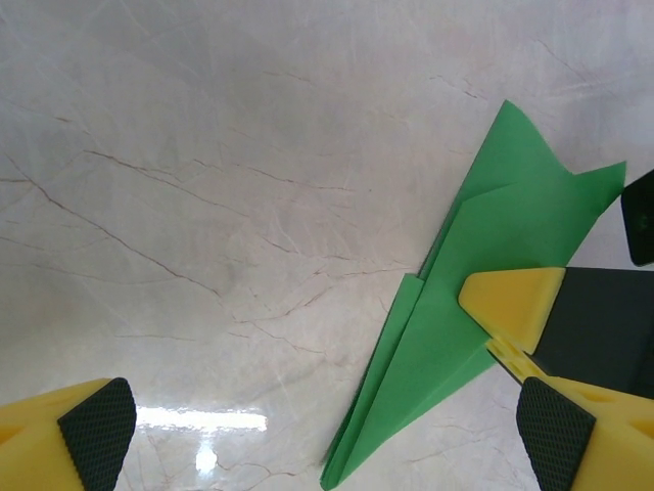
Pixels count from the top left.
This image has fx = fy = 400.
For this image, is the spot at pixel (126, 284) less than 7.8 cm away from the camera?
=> No.
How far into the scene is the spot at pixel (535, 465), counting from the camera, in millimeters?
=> 87
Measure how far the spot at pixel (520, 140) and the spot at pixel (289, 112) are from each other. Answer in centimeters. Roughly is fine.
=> 14
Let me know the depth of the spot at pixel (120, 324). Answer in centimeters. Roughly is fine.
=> 12
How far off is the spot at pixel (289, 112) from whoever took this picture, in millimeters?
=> 135
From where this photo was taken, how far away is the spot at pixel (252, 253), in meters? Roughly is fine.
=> 0.14
